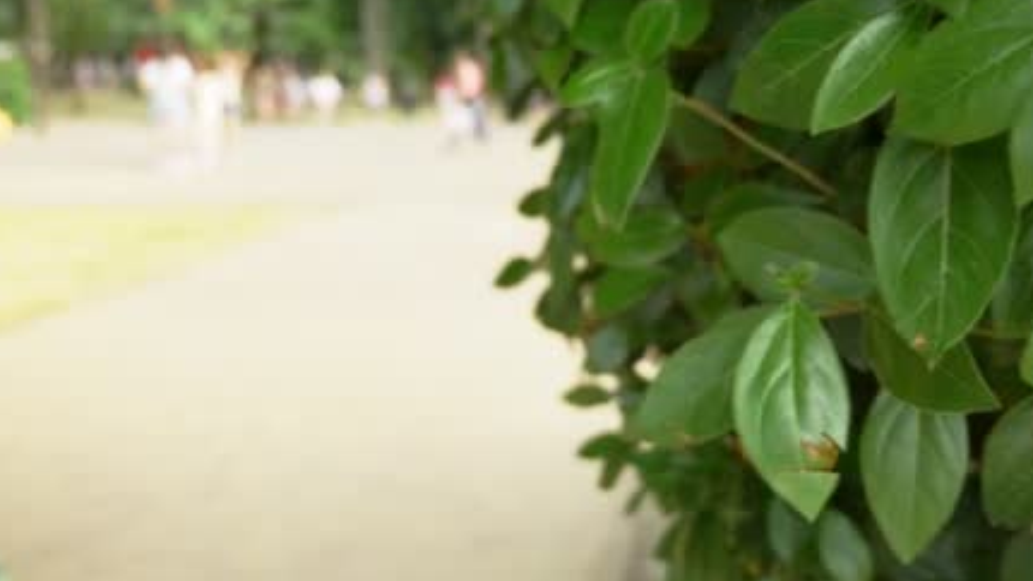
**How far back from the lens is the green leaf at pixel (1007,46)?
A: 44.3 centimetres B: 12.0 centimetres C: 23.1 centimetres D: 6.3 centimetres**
A

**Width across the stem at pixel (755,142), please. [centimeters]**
0.2 centimetres

